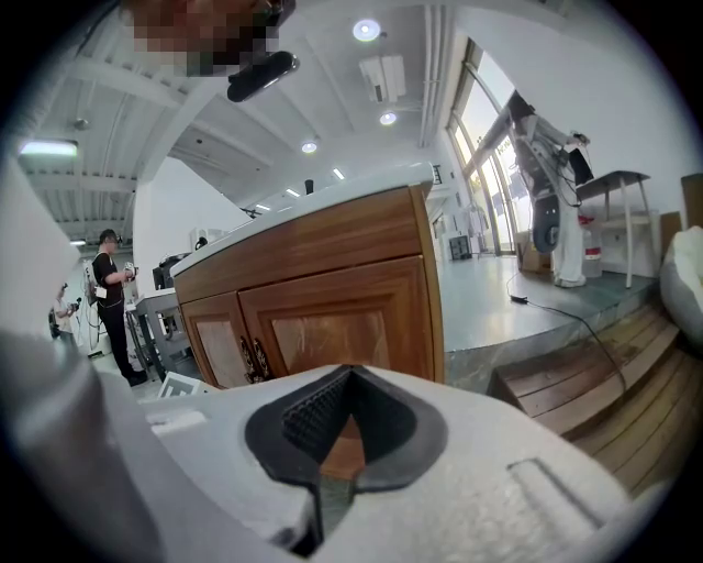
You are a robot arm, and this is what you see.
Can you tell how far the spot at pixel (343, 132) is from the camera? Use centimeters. Approximately 444.6 cm.
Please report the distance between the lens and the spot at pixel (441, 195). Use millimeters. Its depth is about 5090 mm.
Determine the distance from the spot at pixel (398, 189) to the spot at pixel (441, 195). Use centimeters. That's roughly 655.2 cm.
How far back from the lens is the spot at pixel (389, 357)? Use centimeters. Its depth is about 19.6 cm.
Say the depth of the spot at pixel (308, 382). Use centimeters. It's about 8.4 cm away.
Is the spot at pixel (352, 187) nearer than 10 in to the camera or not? Yes.
